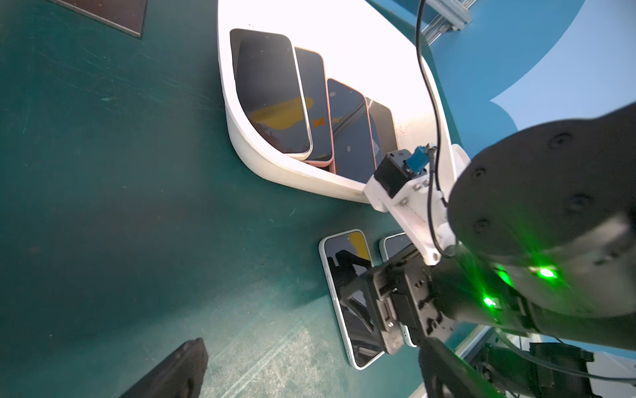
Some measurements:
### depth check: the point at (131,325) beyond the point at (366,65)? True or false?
False.

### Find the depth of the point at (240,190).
9.2 inches.

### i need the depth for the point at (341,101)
11.6 inches.

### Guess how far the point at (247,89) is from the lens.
8.7 inches.

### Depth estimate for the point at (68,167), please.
6.7 inches.

